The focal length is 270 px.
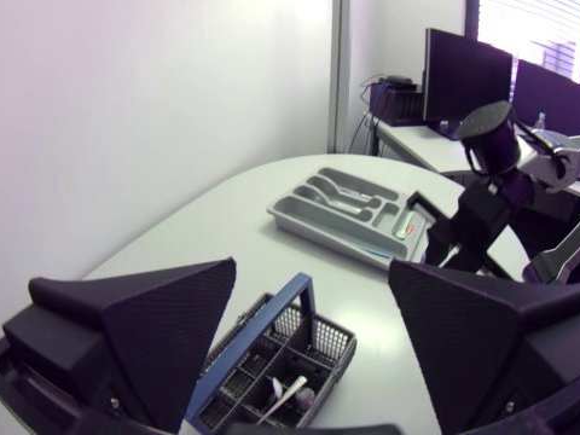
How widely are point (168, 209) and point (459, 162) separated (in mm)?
1126

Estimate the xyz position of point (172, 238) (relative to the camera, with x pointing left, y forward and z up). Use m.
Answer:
(0.314, 0.683, -0.060)

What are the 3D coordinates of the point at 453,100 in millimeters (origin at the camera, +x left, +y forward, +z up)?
(-791, 1071, 560)

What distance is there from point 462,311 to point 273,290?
1.675 ft

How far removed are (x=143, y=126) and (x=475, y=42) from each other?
1.454m

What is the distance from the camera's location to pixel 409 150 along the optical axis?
1.103 m

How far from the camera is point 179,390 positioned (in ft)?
0.224

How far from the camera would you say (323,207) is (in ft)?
2.217

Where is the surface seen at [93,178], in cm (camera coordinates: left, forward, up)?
(47.9, 53.5, 8.3)

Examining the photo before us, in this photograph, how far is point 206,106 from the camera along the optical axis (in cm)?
75.2

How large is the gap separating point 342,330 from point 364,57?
1.606m

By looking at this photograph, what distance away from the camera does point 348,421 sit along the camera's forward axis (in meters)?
0.324

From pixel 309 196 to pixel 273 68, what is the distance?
0.535 metres

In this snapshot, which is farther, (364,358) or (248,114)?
(248,114)

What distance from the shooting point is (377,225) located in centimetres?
67.1

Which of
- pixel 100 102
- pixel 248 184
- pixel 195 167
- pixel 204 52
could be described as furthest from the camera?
pixel 248 184

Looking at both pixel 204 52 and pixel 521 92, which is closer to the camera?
pixel 204 52

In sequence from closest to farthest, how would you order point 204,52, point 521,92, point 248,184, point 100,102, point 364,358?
1. point 364,358
2. point 100,102
3. point 204,52
4. point 248,184
5. point 521,92

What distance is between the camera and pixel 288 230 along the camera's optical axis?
68.5 cm

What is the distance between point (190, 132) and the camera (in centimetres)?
74.4

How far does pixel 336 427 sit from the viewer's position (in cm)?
31.9

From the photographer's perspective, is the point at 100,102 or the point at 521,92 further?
the point at 521,92

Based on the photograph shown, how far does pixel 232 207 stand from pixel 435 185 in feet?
2.202
